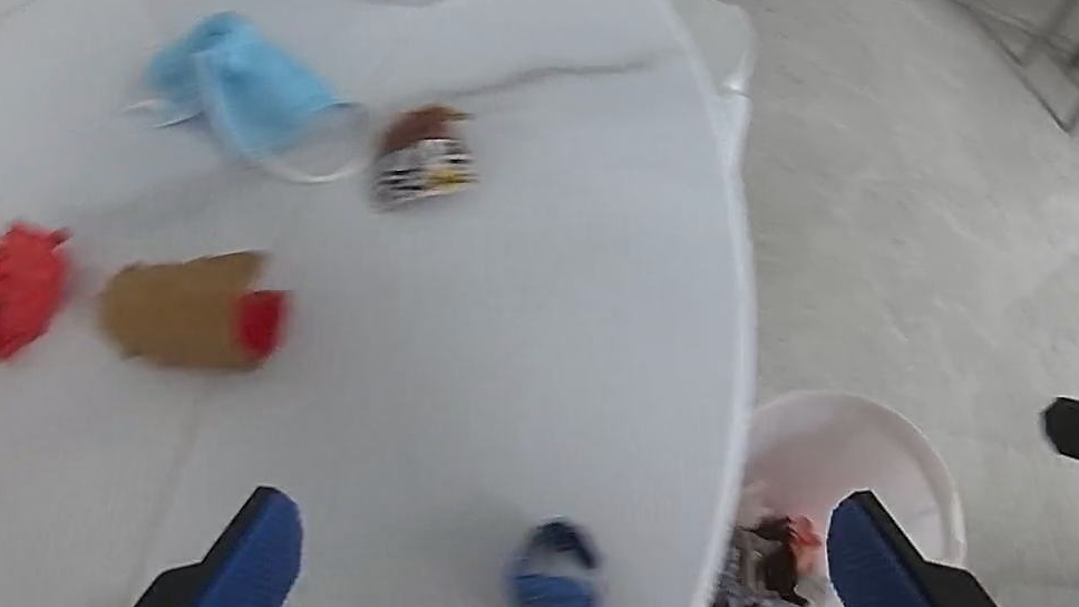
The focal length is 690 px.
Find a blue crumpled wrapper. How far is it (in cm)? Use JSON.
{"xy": [560, 587], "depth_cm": 23.9}
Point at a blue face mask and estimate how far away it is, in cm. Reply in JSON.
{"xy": [242, 86], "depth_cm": 35.1}
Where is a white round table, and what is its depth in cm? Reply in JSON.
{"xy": [464, 319], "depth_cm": 32.2}
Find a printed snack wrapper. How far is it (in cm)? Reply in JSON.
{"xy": [425, 156], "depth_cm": 34.1}
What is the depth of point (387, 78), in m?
0.397
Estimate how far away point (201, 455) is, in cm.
28.4
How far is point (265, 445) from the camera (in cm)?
28.9
